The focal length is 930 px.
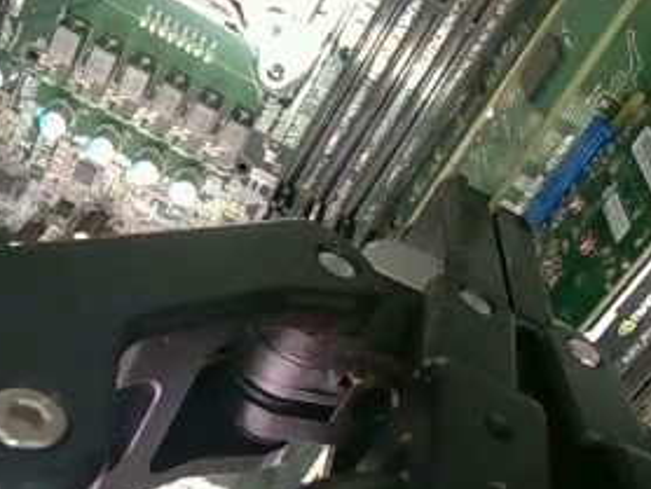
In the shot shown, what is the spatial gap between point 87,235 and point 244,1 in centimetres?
9.2

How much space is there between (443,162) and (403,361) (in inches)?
6.09

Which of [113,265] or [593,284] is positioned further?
[593,284]

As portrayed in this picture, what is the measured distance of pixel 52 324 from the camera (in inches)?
3.40

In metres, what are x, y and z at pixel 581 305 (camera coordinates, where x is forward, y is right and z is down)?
(0.216, 0.061, 0.014)

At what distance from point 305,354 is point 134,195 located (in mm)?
186

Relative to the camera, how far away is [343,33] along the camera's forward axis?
256 millimetres

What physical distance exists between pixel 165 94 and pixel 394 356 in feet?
0.543

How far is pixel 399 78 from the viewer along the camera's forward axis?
260mm

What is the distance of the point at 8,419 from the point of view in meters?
0.075

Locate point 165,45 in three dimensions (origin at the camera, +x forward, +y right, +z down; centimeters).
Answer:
(26.6, -4.4, -5.5)

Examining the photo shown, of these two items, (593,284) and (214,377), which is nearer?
(214,377)

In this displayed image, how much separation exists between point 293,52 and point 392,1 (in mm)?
31

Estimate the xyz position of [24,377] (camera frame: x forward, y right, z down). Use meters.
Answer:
(0.079, -0.025, 0.011)

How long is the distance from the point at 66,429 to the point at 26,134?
0.739 ft

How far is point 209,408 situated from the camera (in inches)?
4.37

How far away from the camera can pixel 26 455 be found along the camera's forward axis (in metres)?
0.072

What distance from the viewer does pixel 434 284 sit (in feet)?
0.448

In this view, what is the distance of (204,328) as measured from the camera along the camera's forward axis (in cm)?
10.0

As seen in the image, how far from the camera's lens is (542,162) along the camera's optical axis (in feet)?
0.879

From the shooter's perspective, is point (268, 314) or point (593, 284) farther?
point (593, 284)
